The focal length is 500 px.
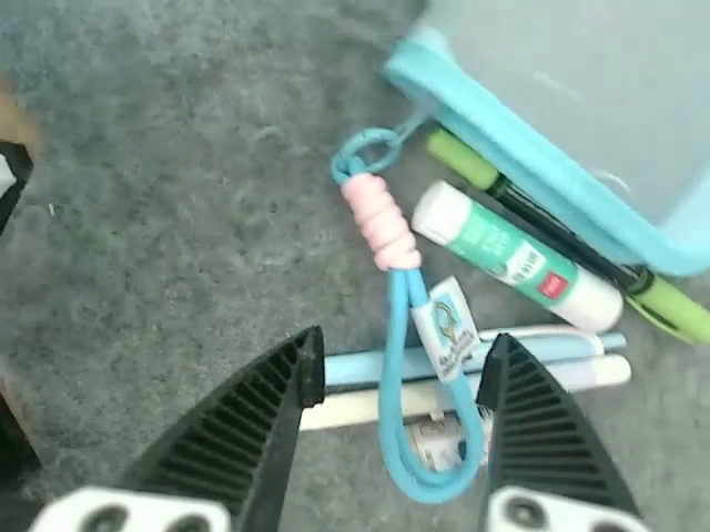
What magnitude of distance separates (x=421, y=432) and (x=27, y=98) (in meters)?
0.187

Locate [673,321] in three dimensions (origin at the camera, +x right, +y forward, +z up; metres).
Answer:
(0.129, 0.201, -0.024)

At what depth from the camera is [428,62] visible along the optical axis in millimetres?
161

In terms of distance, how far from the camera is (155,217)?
182 mm

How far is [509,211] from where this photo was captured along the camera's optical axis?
0.190 metres

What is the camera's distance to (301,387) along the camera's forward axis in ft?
0.399

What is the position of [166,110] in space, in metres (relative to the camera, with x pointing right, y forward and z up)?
(-0.063, 0.174, 0.052)

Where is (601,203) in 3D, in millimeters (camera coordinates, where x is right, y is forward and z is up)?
(84, 167, 19)

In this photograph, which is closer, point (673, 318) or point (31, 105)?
point (31, 105)

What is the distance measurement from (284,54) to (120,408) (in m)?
0.146

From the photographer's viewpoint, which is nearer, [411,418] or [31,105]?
[31,105]

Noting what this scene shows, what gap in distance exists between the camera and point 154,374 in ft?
0.639

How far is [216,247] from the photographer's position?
0.186 meters

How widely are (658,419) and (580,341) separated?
0.062 meters

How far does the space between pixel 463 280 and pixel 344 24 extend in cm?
10.3

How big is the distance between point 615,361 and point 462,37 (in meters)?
0.140

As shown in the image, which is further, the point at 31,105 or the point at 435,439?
the point at 435,439

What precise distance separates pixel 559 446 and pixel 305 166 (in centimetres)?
12.6

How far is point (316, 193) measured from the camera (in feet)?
0.606

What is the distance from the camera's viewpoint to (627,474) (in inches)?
8.93

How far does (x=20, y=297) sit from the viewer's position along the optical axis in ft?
0.603
